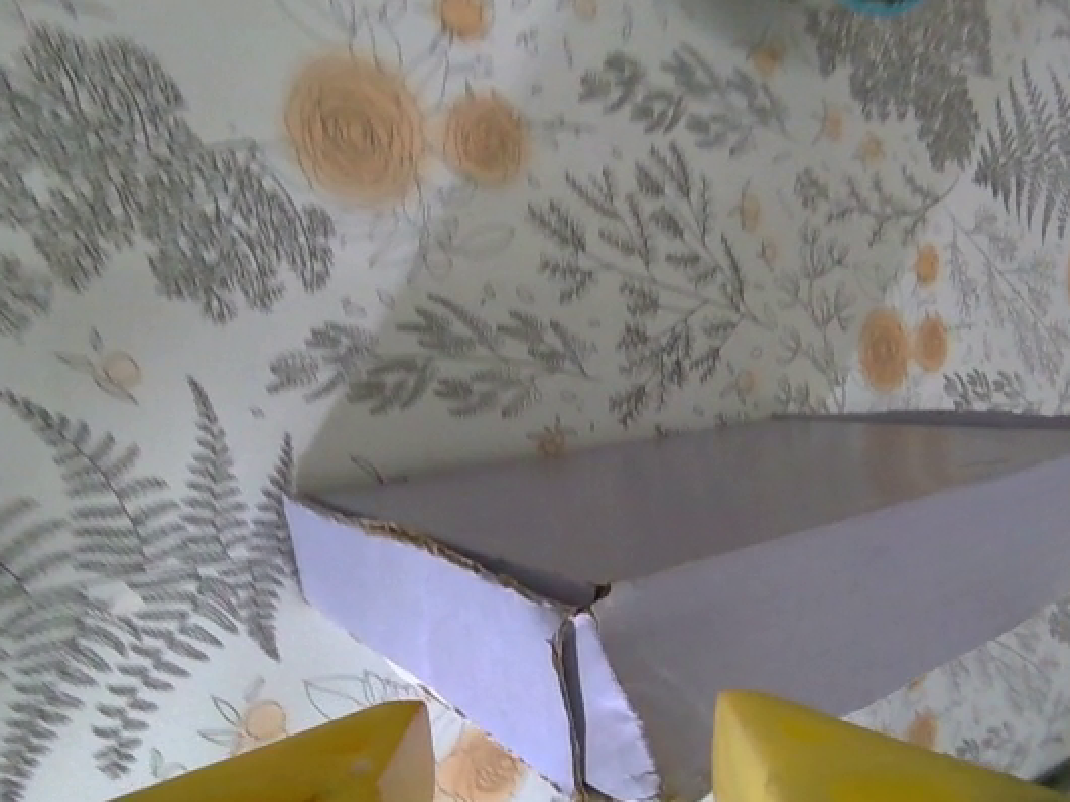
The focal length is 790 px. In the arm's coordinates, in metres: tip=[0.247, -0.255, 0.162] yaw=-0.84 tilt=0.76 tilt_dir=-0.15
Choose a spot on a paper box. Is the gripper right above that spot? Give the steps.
Paper box: at (581, 597)
Where the gripper would land: (253, 581)
Gap right in the picture ≈ 0.013 m
Gap up in the picture ≈ 0.013 m, ignoring height (the point only appears below the landing spot because of the viewpoint)
Picture right, in the arm's axes = (cos(yaw), sin(yaw)) = (cos(-0.84), sin(-0.84)) = (0.667, -0.745)
Picture up, in the arm's axes = (-sin(yaw), cos(yaw)) = (0.745, 0.667)
Move = gap right × picture right + gap up × picture up = 0.013 × (0.667, -0.745) + 0.013 × (0.745, 0.667) = (0.018, -0.001) m
New position = tip + move = (0.247, -0.255) + (0.018, -0.001) = (0.265, -0.256) m
Distance to move = √(0.018² + (-0.001)²) = 0.018 m
Lined up (within 0.02 m)? 0.018 < 0.02, so yes
